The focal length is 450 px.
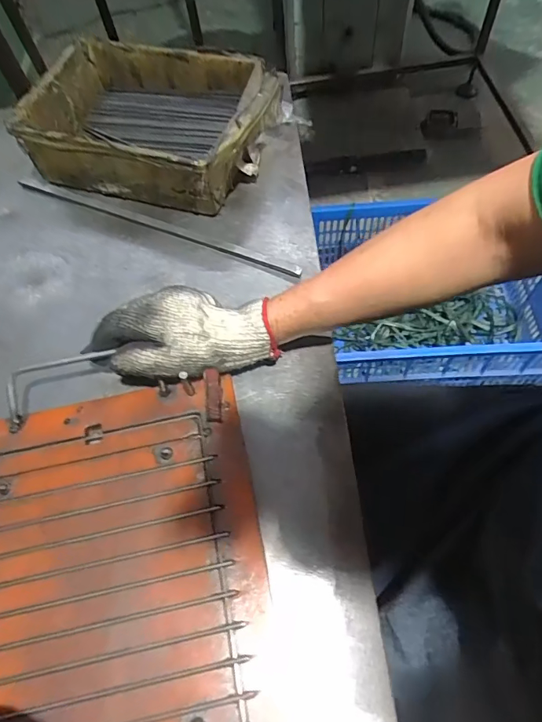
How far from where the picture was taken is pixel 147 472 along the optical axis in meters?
0.367

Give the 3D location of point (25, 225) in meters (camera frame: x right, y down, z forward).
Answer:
(-0.285, -0.157, 0.527)

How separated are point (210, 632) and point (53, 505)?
15.7cm

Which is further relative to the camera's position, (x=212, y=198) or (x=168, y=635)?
(x=212, y=198)

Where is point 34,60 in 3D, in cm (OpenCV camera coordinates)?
(-70.4, -89.6, 135.2)

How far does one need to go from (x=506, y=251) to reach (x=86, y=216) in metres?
0.439

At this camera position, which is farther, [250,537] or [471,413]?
[471,413]

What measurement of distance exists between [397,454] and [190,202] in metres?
0.352

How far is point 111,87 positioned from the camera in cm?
59.3

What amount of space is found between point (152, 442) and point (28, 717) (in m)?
0.194

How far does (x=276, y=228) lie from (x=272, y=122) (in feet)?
0.496

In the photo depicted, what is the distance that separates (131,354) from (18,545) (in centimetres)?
16.8

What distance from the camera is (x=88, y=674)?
307 millimetres

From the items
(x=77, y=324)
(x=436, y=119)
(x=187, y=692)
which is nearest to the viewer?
(x=187, y=692)

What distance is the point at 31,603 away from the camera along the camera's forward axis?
0.328m

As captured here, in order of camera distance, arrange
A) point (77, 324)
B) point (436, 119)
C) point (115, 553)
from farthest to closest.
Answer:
point (436, 119)
point (77, 324)
point (115, 553)

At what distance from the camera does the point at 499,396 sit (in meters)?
0.475

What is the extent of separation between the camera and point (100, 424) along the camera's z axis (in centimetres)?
39.2

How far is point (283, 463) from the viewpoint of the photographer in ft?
1.251

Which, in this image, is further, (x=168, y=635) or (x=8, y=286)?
(x=8, y=286)

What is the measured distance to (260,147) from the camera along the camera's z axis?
55.0 centimetres

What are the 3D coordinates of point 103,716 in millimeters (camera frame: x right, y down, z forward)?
(-109, 232, 295)

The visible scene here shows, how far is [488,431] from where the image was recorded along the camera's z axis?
1.462 feet
